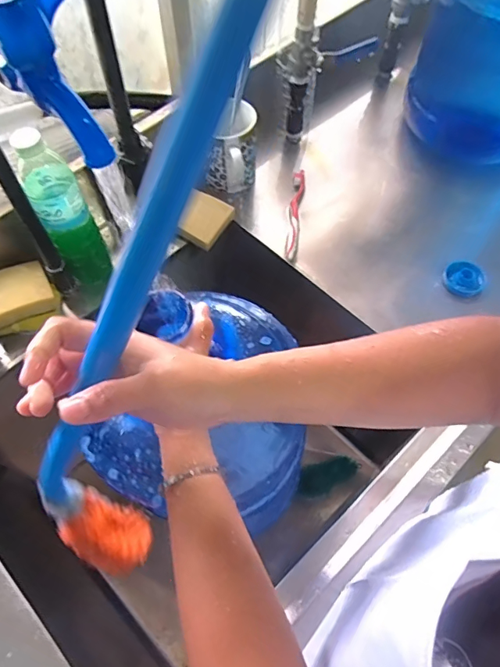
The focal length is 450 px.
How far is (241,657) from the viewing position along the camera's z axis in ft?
0.867

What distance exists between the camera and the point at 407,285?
0.651 meters

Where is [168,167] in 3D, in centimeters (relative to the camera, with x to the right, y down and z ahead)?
(-3.4, -6.8, 19.7)

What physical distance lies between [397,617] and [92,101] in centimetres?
72.5

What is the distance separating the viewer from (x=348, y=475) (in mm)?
835

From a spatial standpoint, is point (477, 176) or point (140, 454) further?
point (477, 176)

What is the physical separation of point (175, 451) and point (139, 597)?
0.529m

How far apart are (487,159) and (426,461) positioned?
0.525 metres

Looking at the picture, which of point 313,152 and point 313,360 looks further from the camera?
point 313,152

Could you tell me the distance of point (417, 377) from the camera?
321 mm

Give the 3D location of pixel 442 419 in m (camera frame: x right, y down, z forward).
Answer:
(0.151, 0.069, 0.345)

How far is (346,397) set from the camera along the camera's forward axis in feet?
1.042

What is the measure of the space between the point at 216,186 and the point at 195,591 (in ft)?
1.977

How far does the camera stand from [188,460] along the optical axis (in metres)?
0.343

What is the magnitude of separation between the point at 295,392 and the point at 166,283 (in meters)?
0.461

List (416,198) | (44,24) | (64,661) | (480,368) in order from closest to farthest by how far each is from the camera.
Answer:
(44,24) < (480,368) < (64,661) < (416,198)

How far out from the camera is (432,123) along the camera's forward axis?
0.758 metres

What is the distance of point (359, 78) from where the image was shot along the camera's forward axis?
36.08 inches

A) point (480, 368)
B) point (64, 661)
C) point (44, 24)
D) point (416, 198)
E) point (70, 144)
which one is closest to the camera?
point (44, 24)

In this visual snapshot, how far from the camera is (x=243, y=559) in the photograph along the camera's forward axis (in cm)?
30.9

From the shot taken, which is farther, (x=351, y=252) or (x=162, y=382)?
(x=351, y=252)

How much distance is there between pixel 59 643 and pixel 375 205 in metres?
0.703

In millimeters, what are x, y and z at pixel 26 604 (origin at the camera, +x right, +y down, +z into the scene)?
(-234, 285, 430)
